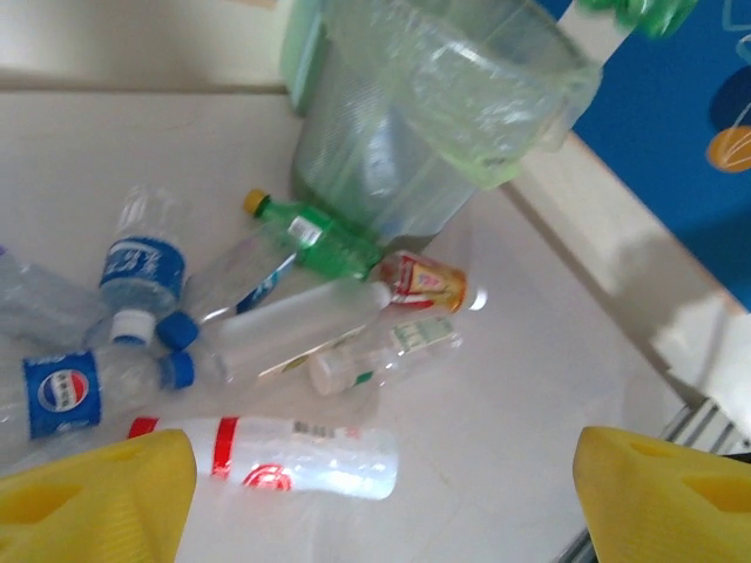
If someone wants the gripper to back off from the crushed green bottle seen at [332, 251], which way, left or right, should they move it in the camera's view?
right
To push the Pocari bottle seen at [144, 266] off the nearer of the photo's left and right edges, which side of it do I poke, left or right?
right
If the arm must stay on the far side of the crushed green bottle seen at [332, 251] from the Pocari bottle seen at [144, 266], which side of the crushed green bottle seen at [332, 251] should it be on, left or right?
right
